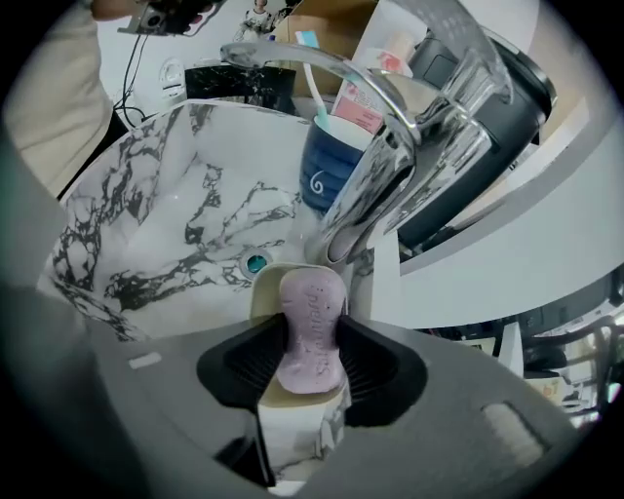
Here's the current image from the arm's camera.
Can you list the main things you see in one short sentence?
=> I see a bar of soap, a soap dish, a marbled sink, a chrome faucet, a blue cup and a toothbrush.
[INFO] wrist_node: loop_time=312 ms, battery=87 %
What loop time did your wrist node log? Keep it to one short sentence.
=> The wrist node logged a loop time of 312 ms.
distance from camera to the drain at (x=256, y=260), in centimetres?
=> 26.2 centimetres
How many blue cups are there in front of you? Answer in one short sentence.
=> There is one blue cup.
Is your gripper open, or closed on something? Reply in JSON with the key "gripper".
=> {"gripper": "closed"}
